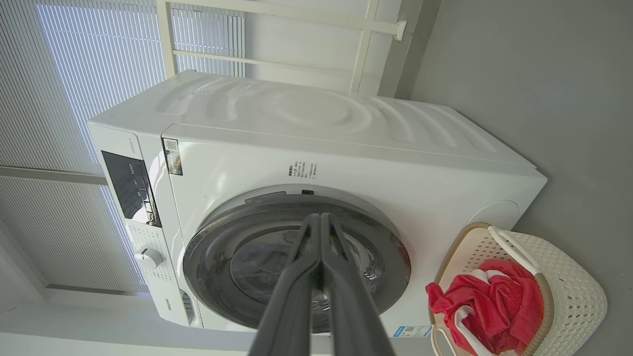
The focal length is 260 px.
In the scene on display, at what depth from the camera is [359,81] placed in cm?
117.1

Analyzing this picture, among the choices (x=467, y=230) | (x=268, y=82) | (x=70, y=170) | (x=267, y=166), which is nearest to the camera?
(x=267, y=166)

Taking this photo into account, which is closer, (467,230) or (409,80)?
(467,230)

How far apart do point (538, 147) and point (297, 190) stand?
1.542 ft

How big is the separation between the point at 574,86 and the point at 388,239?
41.0cm

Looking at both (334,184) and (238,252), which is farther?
(238,252)

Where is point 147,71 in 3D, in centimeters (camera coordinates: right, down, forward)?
(-77.8, -49.1, 116.8)

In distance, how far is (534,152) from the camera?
508 mm

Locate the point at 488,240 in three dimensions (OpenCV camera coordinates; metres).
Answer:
(0.330, 0.121, 0.503)

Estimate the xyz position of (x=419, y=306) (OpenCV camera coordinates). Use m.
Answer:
(0.263, 0.331, 0.666)

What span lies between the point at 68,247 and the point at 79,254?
0.085 meters

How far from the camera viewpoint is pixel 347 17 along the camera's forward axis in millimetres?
1043

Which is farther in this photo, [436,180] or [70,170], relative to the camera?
[70,170]

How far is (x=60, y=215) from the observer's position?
1525 mm

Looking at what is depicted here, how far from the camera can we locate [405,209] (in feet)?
1.592

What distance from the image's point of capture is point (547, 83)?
48.7 centimetres

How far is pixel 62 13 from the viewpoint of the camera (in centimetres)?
102.4

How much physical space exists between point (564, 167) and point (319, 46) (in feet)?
3.275

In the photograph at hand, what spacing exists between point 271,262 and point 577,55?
27.13 inches

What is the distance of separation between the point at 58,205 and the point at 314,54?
173.9 cm

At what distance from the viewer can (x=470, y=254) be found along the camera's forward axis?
529 mm

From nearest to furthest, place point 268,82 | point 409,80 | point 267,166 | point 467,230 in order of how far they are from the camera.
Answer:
point 267,166
point 467,230
point 268,82
point 409,80

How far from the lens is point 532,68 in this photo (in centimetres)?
52.2
